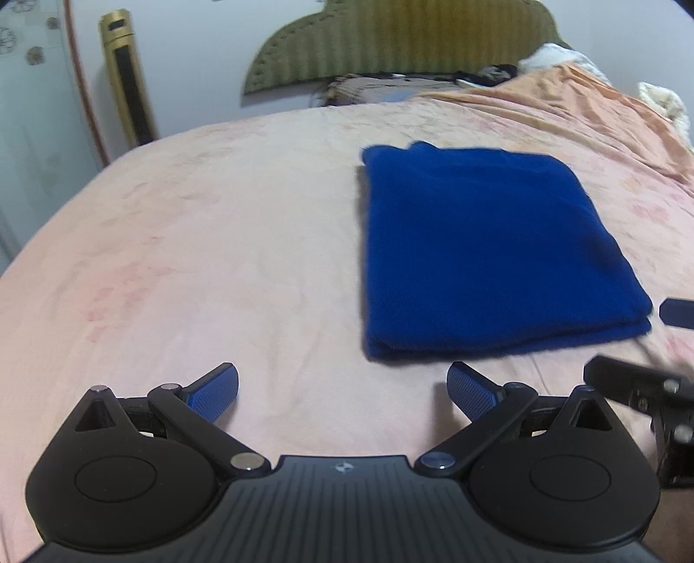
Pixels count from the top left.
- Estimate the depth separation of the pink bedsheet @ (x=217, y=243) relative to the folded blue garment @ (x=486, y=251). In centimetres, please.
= 7.5
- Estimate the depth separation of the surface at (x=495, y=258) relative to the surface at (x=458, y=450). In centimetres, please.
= 13.7
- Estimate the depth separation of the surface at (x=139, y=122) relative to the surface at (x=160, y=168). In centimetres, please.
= 47.2
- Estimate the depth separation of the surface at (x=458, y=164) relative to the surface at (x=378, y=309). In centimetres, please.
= 10.1
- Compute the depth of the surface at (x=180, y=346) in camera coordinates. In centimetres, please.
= 19.5
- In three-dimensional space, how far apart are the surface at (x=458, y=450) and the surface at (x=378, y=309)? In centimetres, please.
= 12.5
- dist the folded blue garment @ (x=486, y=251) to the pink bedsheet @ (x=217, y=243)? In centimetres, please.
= 22.5
